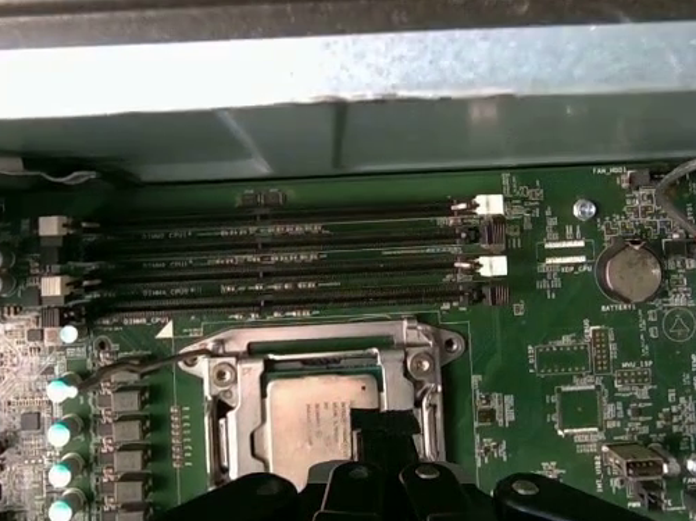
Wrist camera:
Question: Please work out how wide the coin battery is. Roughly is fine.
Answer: Close to 0.02 m.

